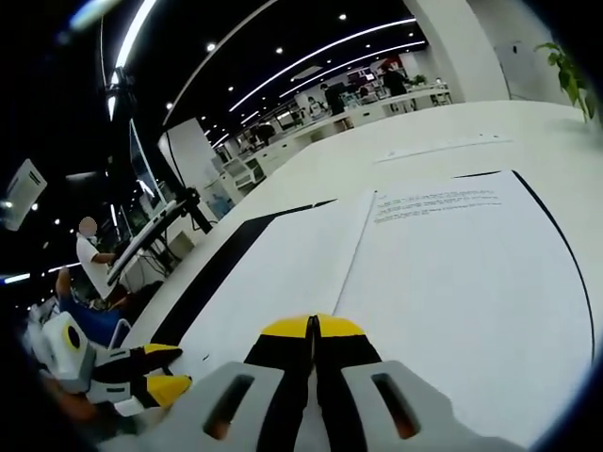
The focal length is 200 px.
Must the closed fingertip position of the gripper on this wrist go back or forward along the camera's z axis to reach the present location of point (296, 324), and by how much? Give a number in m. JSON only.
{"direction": "back", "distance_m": 0.033}

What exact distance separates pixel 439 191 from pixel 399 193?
0.159ft

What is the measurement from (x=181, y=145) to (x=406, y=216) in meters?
5.07

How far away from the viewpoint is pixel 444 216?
5.69 inches

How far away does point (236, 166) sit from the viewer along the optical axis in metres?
3.02

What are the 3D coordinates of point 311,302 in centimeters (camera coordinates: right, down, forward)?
(0.2, 5.6, 14.9)

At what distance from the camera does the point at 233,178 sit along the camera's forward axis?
10.339 feet

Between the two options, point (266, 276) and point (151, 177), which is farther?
point (151, 177)

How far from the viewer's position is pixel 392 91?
3.12 metres

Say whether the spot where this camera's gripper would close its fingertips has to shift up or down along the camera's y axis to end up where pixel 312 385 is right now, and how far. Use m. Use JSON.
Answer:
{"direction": "down", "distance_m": 0.034}

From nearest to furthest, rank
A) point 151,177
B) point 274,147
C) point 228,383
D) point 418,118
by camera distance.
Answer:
point 228,383 → point 151,177 → point 418,118 → point 274,147

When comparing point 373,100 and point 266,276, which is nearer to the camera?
point 266,276

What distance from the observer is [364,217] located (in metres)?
0.20

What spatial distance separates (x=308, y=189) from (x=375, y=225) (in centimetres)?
23.2

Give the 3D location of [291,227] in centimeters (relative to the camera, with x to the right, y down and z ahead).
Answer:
(-2.5, -0.5, 28.2)

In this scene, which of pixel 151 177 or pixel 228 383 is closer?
pixel 228 383

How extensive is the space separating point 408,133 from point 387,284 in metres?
0.47

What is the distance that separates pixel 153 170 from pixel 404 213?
0.49m

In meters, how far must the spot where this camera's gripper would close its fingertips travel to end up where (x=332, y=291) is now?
0.03

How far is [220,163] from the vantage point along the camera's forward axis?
11.426 feet

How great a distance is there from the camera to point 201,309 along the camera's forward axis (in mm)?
223

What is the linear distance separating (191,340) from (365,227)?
0.23m

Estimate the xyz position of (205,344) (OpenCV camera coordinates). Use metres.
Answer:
(-0.107, 0.118, 0.162)

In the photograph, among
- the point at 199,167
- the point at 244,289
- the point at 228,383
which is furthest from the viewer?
the point at 199,167

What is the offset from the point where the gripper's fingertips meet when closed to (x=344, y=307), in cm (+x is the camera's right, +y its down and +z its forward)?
(2.0, -0.9, 0.3)

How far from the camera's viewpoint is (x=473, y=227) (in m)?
0.12

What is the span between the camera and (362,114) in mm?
1861
